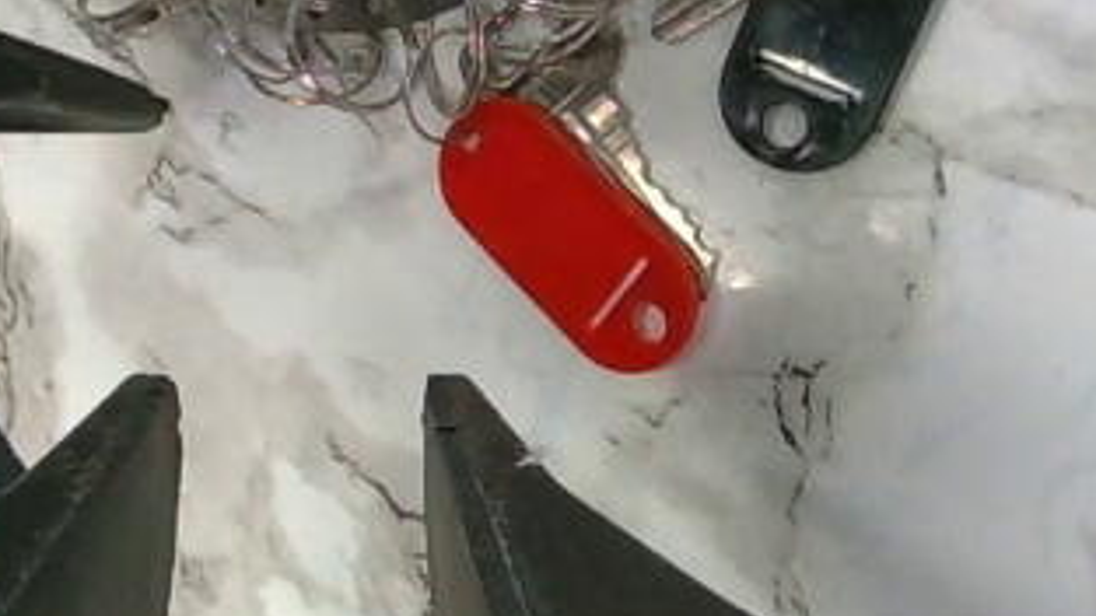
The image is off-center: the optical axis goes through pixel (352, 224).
> Estimate where the red key is relative to the camera in 3D, returning x, y, z in cm with axes x right, y up, z backward.
(3.2, -0.1, -20.1)
